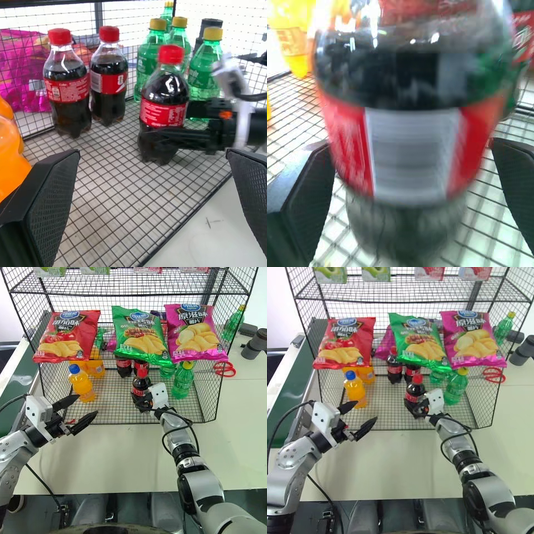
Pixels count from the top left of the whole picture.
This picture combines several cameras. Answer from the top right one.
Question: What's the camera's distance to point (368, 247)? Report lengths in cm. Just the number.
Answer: 10

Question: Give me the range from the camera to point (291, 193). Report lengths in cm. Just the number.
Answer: 6

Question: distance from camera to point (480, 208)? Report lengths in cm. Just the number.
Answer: 14

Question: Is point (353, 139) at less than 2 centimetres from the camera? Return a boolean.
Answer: False

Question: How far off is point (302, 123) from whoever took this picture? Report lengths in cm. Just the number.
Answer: 23

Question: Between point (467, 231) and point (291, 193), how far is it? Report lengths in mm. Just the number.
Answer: 110

